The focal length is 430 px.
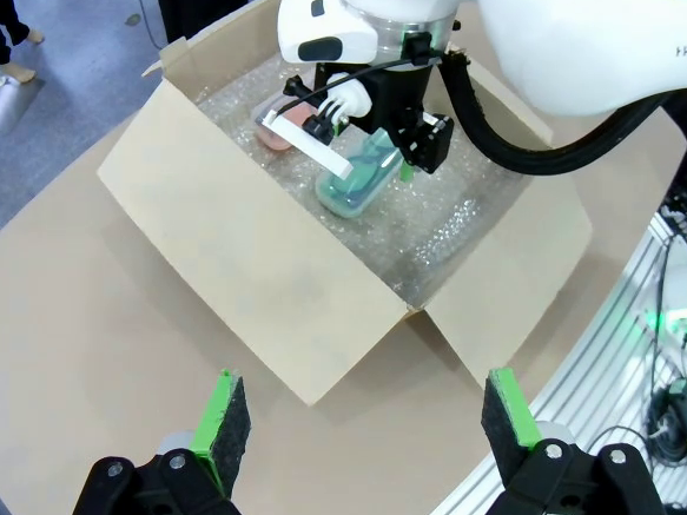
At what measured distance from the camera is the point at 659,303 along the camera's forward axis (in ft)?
2.186

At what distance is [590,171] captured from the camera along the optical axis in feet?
1.812

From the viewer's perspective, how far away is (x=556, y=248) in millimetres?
424

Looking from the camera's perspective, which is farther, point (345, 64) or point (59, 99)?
point (59, 99)

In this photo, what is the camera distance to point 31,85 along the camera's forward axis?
1473 mm

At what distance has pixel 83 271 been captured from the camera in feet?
1.400

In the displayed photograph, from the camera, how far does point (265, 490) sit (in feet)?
1.279

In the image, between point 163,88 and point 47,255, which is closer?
point 163,88

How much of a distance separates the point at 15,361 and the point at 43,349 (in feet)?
0.147

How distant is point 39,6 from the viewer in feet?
5.290

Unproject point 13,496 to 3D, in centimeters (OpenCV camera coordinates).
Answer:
(-39.3, 28.1, 33.7)

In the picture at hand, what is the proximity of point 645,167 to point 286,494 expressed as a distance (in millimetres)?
710

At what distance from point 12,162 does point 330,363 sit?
5.778 ft

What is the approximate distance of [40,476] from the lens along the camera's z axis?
35.3cm

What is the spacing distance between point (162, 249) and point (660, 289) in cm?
85.2

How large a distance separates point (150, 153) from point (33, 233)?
0.201m

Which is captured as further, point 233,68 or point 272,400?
point 233,68

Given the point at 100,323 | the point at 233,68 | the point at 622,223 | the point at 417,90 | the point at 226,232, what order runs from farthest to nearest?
the point at 622,223 → the point at 233,68 → the point at 100,323 → the point at 226,232 → the point at 417,90

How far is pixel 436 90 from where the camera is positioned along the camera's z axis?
498mm

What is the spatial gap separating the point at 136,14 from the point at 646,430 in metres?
2.362

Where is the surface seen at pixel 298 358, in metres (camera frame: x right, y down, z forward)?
(-0.040, 0.091, 0.374)

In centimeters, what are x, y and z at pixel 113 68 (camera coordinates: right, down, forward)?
(-98.5, -81.0, 152.7)

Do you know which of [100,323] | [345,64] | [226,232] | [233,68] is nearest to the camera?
[345,64]
